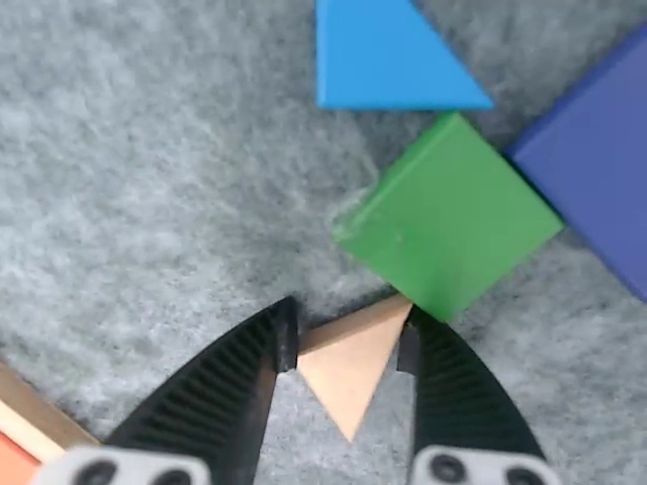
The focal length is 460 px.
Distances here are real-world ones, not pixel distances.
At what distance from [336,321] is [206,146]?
52 millimetres

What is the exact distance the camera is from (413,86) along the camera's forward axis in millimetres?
83

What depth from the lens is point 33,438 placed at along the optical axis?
0.414ft

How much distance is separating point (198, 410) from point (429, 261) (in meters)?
0.06

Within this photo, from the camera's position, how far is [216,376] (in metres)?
0.09

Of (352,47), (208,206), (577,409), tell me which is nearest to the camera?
(352,47)

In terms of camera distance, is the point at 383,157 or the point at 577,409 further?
the point at 577,409

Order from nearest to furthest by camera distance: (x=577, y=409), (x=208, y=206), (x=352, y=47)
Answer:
(x=352, y=47) → (x=208, y=206) → (x=577, y=409)

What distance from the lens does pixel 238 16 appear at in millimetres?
85

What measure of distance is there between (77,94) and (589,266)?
4.58 inches

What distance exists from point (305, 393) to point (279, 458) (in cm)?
2.8

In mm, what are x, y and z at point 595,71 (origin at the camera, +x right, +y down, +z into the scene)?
(51, -31, 85)

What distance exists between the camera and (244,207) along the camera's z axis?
103 mm

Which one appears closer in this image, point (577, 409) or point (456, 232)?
point (456, 232)

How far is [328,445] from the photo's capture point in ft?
0.45

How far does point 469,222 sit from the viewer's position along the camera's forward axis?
0.10 meters

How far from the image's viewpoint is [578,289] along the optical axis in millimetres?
107

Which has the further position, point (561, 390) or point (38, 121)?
point (561, 390)

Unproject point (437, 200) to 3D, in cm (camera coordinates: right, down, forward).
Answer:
(2.4, -0.8, 9.4)

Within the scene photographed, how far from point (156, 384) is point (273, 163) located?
0.07 meters

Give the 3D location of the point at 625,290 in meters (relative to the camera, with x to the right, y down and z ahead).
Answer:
(0.071, 0.012, 0.107)

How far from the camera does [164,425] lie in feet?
0.27
